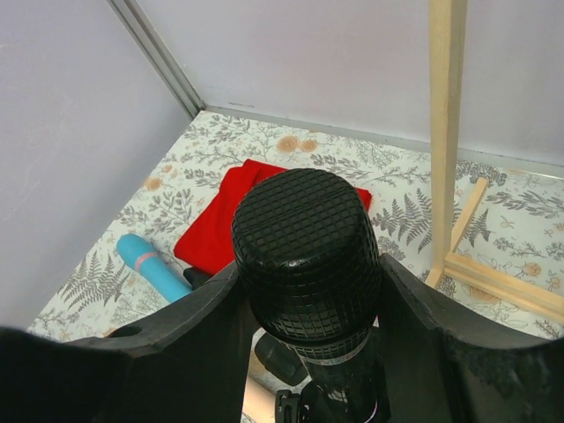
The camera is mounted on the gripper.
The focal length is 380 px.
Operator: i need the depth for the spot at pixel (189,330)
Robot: 7.7cm.
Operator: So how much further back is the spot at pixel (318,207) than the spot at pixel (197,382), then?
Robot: 3.3cm.
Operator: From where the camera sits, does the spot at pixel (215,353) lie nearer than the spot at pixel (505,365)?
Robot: No.
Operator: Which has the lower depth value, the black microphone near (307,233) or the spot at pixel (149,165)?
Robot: The black microphone near (307,233).
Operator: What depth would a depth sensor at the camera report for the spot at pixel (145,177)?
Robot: 78.5cm.
